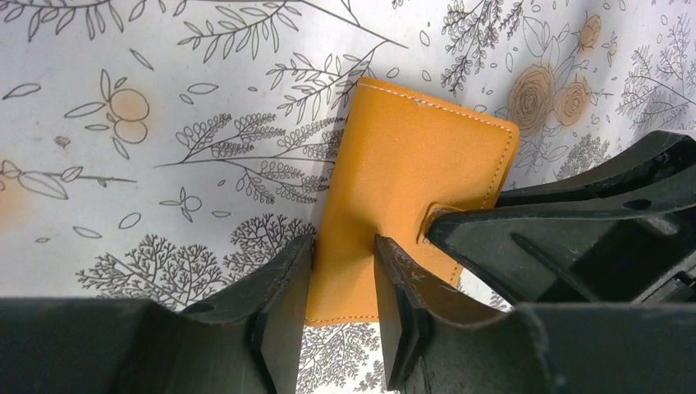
Of the spot at x=21, y=125 and the spot at x=496, y=190, which one is farther from the camera?
Options: the spot at x=21, y=125 | the spot at x=496, y=190
the spot at x=496, y=190
Does the spot at x=348, y=170 lie beyond 12 inches of the camera?
Options: No | Yes
No
Checking: how far is the spot at x=95, y=271 from my camera right now?
Options: 3.1 inches | 4.6 inches | 6.9 inches | 2.0 inches
4.6 inches
Tell me the distance from the viewpoint to the spot at x=513, y=67.
Options: 29.0 inches | 14.3 inches | 3.5 inches | 7.1 inches
7.1 inches
Distance of the spot at x=226, y=68 from the lens?
Options: 4.6 inches | 2.4 inches | 1.3 inches | 8.5 inches
4.6 inches
